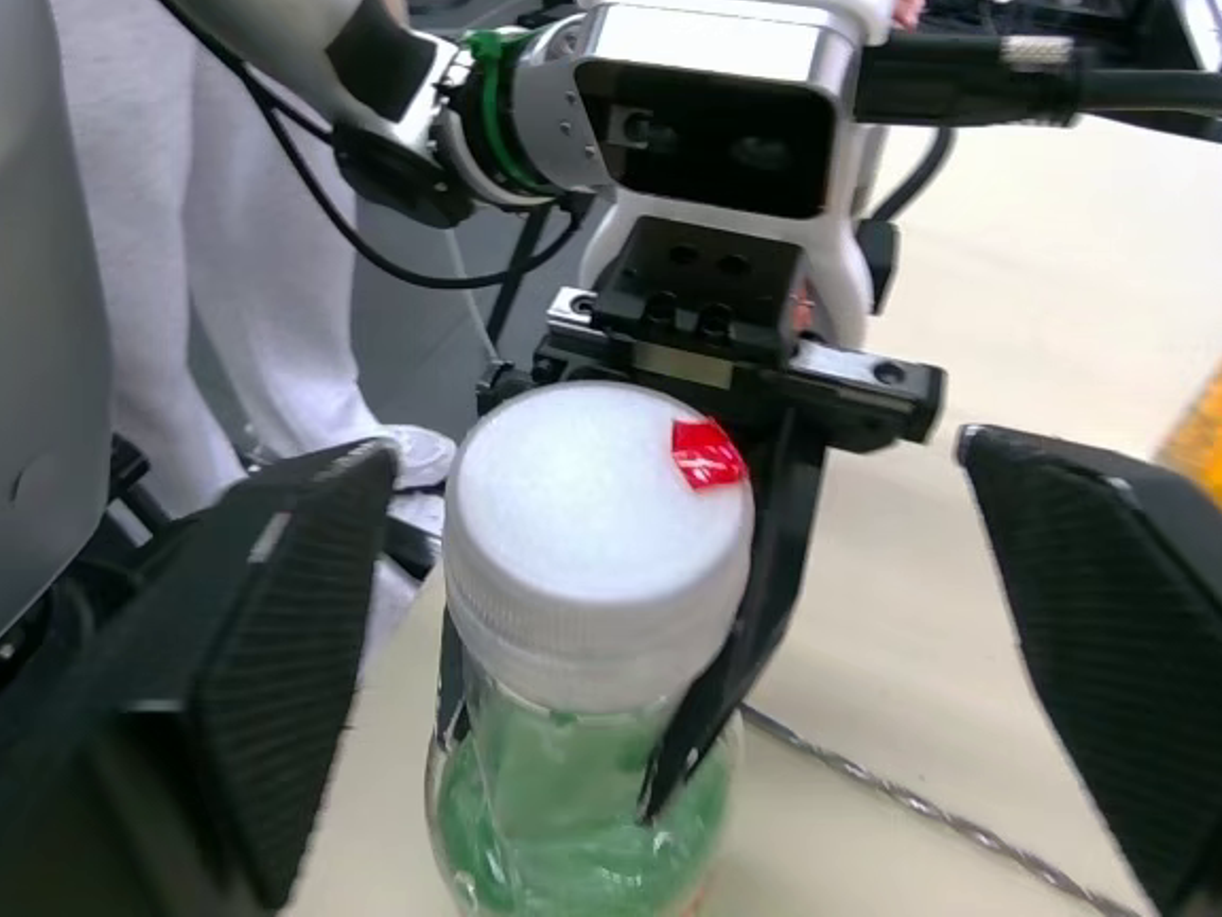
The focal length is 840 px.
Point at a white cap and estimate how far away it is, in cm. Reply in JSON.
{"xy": [595, 572], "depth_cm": 10.2}
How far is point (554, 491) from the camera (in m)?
0.111
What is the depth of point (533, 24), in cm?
27.8
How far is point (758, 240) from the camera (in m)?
0.162
